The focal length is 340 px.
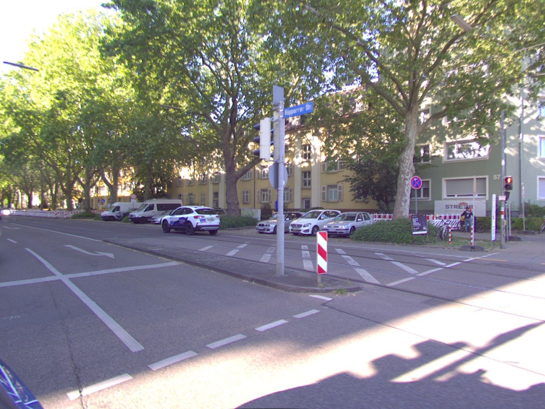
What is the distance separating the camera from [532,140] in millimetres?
24201

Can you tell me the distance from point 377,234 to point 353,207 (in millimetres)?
16634

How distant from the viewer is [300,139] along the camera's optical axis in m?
37.8

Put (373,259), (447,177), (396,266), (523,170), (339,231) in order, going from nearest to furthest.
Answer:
(396,266), (373,259), (339,231), (523,170), (447,177)

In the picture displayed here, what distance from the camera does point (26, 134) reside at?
4746 cm

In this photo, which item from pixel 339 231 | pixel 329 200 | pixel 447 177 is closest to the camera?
pixel 339 231

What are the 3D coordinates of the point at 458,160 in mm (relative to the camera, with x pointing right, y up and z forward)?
(14275, 3272, 26019)

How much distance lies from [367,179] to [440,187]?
6104mm

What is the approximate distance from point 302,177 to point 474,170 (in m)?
17.0

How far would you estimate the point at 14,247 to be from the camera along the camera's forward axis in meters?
15.4

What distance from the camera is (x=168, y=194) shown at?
195 feet

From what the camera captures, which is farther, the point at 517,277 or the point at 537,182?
the point at 537,182

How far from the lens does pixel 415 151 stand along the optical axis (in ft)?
61.2

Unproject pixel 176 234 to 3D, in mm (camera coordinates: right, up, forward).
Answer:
(-5732, -1739, 20348)

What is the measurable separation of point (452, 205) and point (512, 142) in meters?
5.72

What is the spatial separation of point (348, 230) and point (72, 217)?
171 ft

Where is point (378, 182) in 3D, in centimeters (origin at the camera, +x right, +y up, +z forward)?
(974, 192, 3108)

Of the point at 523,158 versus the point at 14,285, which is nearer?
the point at 14,285

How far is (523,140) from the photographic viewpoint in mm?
23987

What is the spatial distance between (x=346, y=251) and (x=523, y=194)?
1837 centimetres

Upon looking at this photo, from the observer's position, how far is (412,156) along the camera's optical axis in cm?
1837

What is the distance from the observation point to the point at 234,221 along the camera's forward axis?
26427 mm

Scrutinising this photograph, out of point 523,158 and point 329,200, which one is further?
point 329,200
